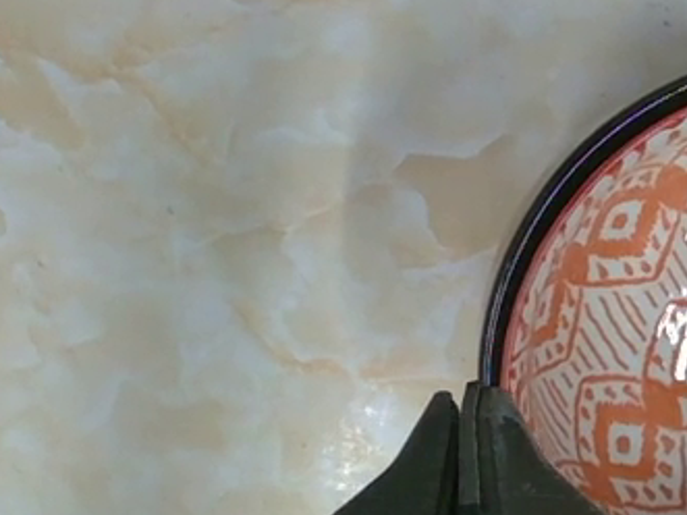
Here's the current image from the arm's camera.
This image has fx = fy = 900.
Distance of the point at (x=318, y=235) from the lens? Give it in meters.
0.237
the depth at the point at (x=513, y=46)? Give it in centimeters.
22.5
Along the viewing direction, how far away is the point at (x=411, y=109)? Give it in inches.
9.0
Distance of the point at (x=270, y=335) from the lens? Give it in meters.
0.243
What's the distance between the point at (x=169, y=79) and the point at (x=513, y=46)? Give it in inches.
3.4
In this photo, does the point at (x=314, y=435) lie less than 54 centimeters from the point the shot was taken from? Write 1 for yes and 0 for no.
1
